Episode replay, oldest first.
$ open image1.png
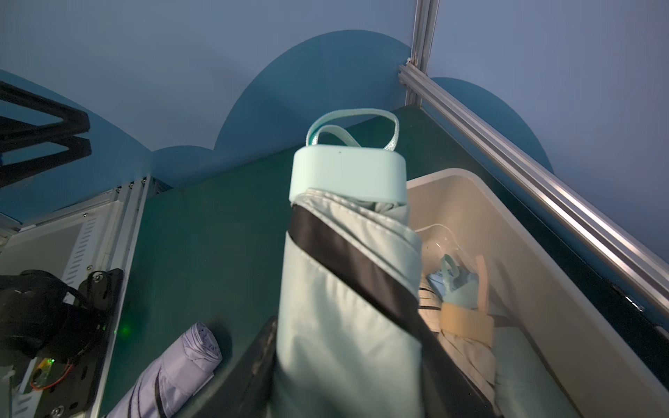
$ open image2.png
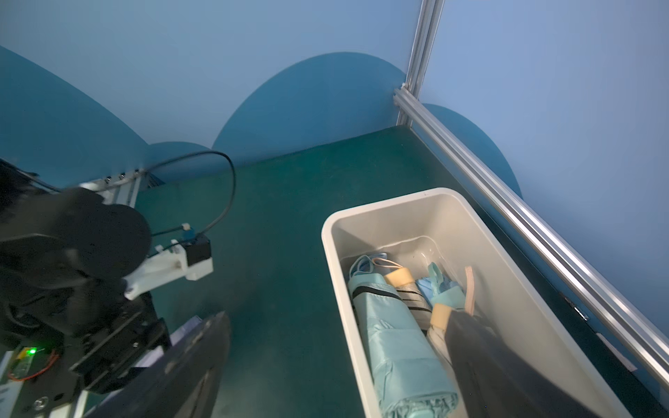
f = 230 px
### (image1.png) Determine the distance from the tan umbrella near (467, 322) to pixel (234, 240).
approx. 40.2cm

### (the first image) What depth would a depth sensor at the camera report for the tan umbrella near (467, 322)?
approx. 22.0cm

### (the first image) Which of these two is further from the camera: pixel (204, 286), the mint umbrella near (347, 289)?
pixel (204, 286)

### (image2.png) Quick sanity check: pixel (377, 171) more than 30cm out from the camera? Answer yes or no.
yes

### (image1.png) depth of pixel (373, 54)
approx. 49.9cm

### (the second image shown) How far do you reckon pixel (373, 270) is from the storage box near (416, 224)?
approx. 9.7cm

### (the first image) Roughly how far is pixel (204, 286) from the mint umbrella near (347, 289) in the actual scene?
approx. 42.8cm

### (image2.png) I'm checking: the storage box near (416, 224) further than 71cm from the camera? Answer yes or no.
no

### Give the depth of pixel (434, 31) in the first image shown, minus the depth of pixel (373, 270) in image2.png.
13.3cm

